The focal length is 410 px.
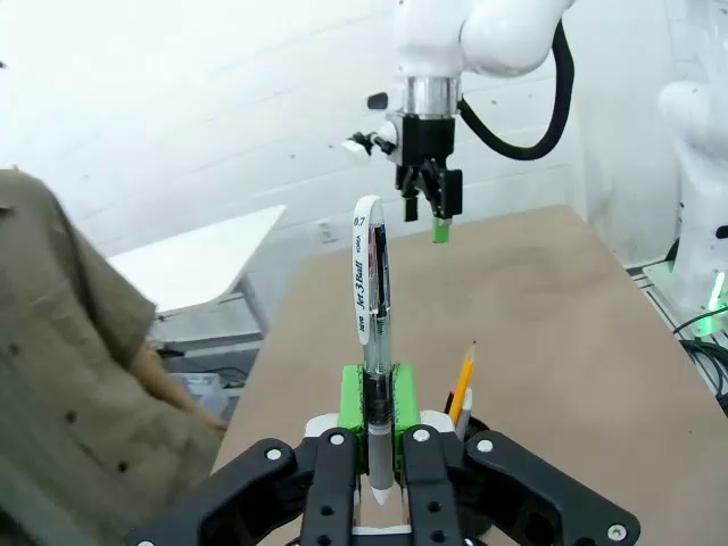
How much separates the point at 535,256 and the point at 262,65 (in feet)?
4.292

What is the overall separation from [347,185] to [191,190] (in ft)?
2.372

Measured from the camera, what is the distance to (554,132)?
446mm

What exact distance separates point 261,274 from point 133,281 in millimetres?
862

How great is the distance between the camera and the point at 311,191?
1.715 m

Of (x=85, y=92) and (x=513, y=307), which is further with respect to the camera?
(x=85, y=92)

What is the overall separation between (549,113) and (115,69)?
1.877 meters

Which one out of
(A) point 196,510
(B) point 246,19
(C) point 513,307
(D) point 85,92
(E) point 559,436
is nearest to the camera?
(A) point 196,510

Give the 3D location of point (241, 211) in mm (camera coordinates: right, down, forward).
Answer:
(-550, -306, 1789)

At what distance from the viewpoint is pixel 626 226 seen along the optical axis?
5.297 ft

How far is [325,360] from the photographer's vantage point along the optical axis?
576 millimetres

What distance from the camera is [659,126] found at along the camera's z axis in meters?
1.361

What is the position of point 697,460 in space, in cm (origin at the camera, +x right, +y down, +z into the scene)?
(32.1, 17.4, 27.2)

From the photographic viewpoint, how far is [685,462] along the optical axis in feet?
0.912

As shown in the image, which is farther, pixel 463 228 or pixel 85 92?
pixel 85 92

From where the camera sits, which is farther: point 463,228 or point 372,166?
point 372,166

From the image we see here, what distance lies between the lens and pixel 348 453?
9.7 centimetres

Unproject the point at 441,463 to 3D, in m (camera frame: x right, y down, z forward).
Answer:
(0.019, 0.044, 0.090)

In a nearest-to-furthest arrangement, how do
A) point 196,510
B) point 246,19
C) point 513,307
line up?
1. point 196,510
2. point 513,307
3. point 246,19

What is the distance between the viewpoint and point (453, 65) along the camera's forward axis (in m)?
0.449

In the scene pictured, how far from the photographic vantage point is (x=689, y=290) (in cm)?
57.2

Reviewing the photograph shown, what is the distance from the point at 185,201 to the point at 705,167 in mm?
1906

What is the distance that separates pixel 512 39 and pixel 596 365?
378mm
